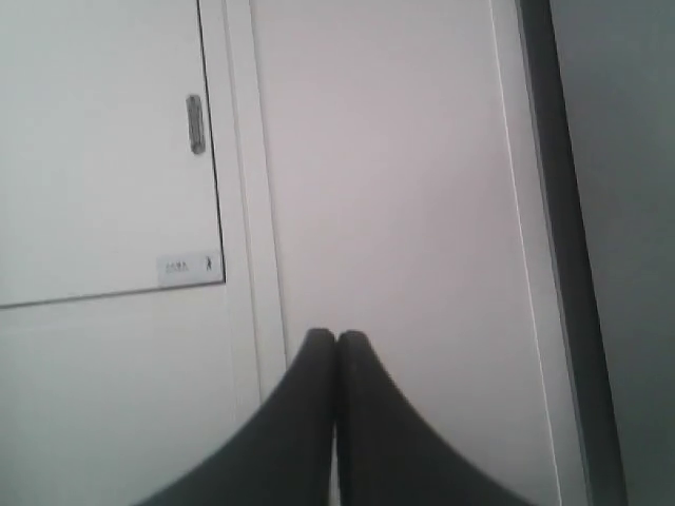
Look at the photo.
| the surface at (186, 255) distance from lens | 1231 mm. |
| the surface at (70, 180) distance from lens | 1251 mm. |
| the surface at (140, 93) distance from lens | 1255 mm. |
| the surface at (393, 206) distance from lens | 1177 mm. |
